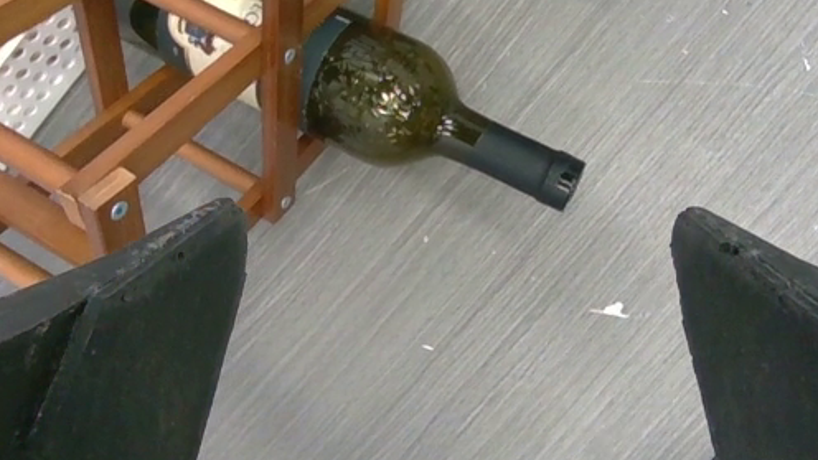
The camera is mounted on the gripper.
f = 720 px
Suppose two grippers wait at opposite side edges of the image. Which one, right or left, has the longer reach to the wine rack at (x=86, y=216)? right
Is it true that the part of the wine rack at (x=86, y=216) is anywhere but the right half of the image? yes
